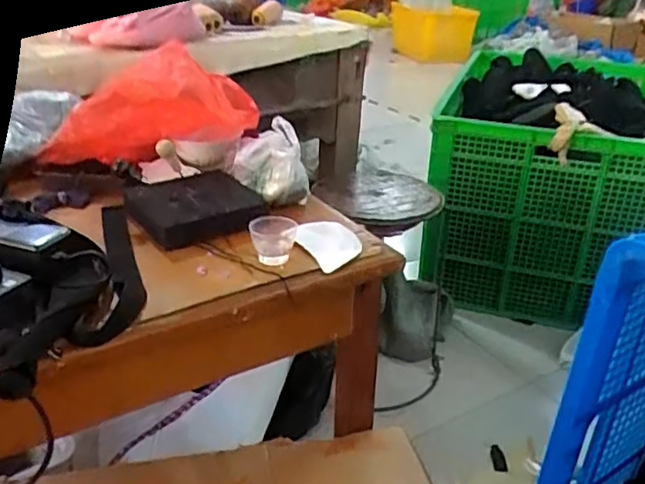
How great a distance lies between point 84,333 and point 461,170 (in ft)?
3.569

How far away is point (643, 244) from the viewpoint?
24.25 inches

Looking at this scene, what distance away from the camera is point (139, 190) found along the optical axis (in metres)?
0.841

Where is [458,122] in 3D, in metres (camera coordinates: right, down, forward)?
(0.311, -0.273, 1.421)

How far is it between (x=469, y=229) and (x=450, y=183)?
134 mm

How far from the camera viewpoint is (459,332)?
159.4 centimetres

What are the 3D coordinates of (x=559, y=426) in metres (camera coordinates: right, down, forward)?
(0.288, 0.224, 0.750)

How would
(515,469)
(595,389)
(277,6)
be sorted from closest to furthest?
(595,389) → (515,469) → (277,6)

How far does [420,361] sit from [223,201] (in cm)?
77.7

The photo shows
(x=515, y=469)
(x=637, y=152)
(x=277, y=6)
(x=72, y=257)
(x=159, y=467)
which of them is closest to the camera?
(x=72, y=257)

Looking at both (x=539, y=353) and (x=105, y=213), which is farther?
(x=539, y=353)

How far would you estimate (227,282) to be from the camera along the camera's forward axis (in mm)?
683

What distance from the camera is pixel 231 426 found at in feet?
3.880

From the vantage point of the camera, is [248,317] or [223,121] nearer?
[248,317]

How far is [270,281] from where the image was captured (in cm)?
69.3

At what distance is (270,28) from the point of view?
1.557 metres

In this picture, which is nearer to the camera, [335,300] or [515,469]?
[335,300]

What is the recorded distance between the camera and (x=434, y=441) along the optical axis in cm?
126.6

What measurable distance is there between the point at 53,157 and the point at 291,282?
480mm

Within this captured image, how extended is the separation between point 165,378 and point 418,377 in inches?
34.38

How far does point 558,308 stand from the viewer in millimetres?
1585

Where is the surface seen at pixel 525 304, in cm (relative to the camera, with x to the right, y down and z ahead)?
(53.1, 16.4, 161.6)

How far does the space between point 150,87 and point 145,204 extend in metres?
0.204
